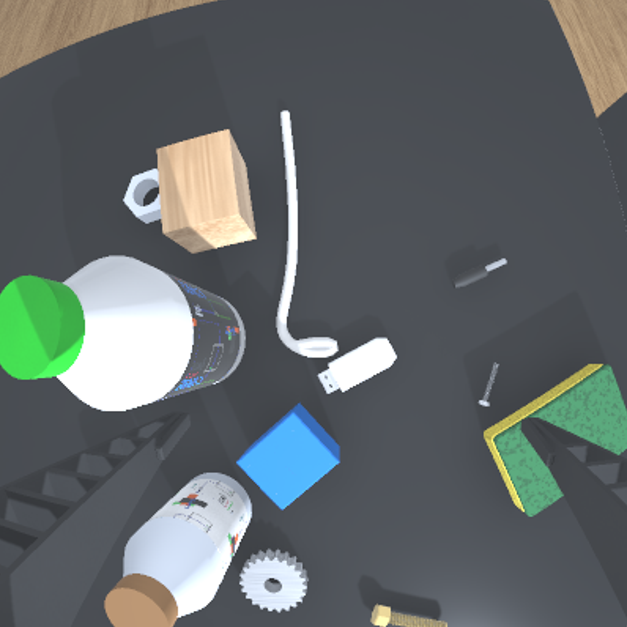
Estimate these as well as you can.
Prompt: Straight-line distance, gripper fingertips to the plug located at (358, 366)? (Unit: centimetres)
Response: 14.8 centimetres

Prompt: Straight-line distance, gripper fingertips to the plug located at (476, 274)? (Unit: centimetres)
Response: 18.5 centimetres

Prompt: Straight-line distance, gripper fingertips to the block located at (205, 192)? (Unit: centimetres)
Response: 16.9 centimetres

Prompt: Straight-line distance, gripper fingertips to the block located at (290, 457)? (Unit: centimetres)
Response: 12.5 centimetres

